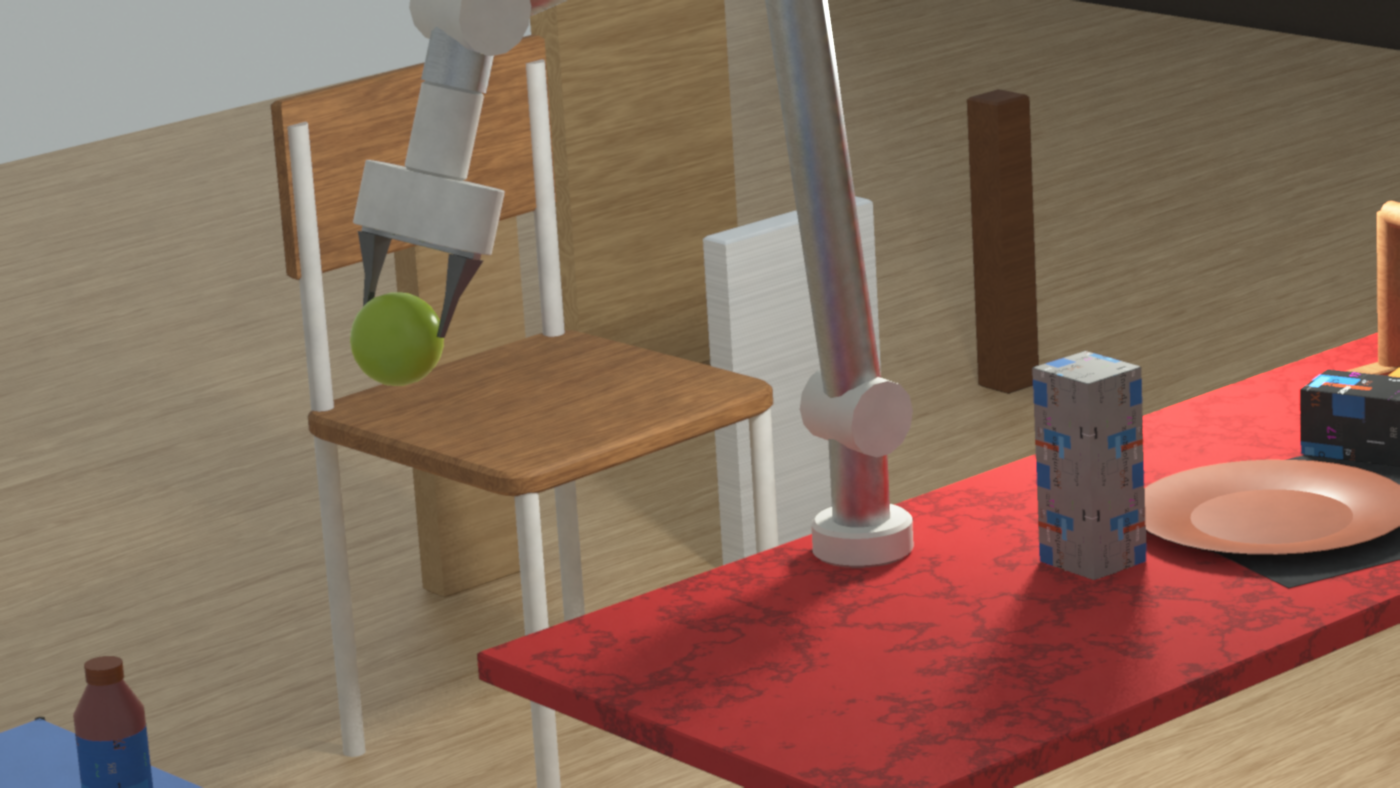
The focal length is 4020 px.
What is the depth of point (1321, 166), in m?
7.514
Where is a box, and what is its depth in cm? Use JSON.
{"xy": [1090, 464], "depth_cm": 372.4}
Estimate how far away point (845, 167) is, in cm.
372.1
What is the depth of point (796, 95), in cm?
368.5
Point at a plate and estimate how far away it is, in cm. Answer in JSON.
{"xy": [1272, 506], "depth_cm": 390.8}
